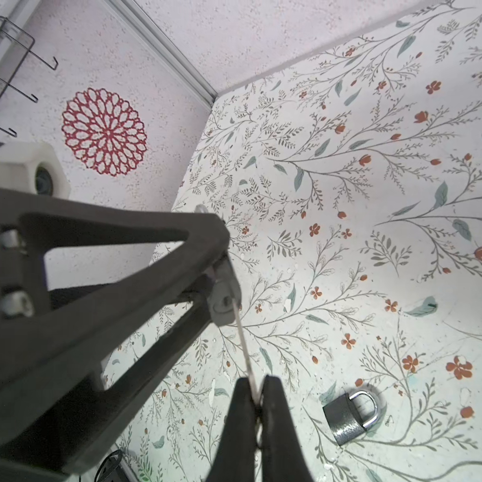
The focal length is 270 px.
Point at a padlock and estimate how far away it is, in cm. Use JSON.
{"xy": [344, 419], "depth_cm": 24.7}
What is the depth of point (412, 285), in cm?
26.5
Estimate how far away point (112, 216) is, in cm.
9.5
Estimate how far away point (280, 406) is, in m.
0.078
